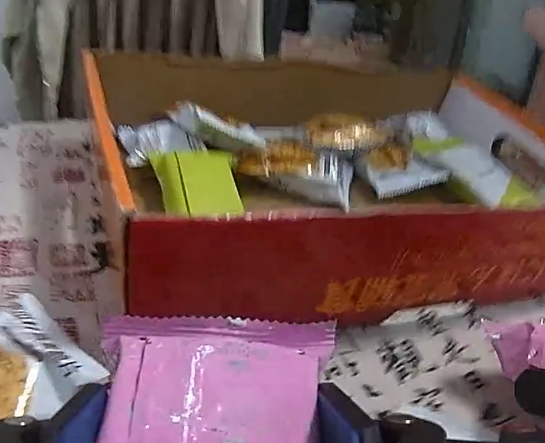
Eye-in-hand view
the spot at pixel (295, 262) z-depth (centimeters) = 23.1
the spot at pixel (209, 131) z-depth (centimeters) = 36.4
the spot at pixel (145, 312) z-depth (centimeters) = 22.2
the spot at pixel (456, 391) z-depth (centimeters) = 24.1
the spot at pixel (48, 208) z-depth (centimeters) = 31.2
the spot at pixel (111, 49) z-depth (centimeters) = 109.6
